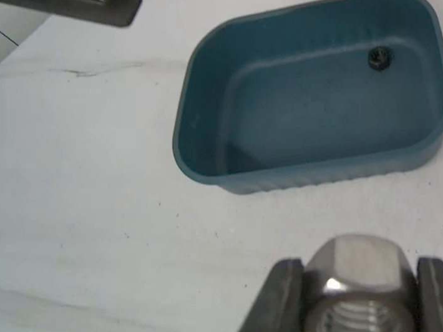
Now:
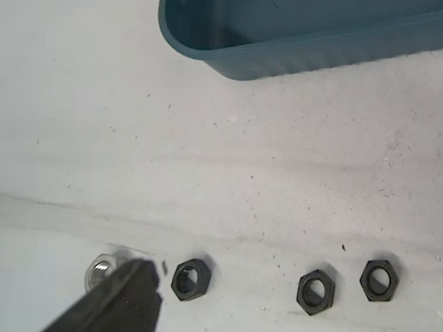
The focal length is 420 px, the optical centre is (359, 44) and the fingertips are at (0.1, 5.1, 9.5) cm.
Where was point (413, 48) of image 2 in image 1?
[387, 170]
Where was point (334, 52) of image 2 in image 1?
[320, 175]
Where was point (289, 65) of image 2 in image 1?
[281, 184]
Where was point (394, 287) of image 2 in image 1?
out of view
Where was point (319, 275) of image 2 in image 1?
out of view
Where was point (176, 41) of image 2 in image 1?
[186, 167]
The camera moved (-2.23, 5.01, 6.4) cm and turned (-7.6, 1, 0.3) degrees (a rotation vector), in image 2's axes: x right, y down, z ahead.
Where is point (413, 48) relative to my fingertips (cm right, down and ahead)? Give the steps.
Match in image 1: (387, 170)
Lens distortion: small, but non-square pixels can throw off triangulation
Estimated depth ≈ 31.3 cm
Right of the camera = (x - centre x) * depth / focal length = (413 - 359) * 31.3 / 420 = 4.0 cm
Down from the camera = (y - centre y) * depth / focal length = (48 - 44) * 31.3 / 420 = 0.3 cm
From the fingertips = (right, down, depth) - fingertips = (4.0, 0.3, 31.3) - (0.1, 5.1, 9.5) = (3.9, -4.8, 21.8) cm
Between the fingers? no
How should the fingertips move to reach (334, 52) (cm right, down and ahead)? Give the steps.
Match in image 1: (320, 175)
Lens distortion: small, but non-square pixels can throw off triangulation
Estimated depth ≈ 30.5 cm
Right of the camera = (x - centre x) * depth / focal length = (334 - 359) * 30.5 / 420 = -1.8 cm
Down from the camera = (y - centre y) * depth / focal length = (52 - 44) * 30.5 / 420 = 0.6 cm
From the fingertips = (right, down, depth) - fingertips = (-1.8, 0.6, 30.5) - (0.1, 5.1, 9.5) = (-1.9, -4.5, 21.0) cm
Between the fingers? no
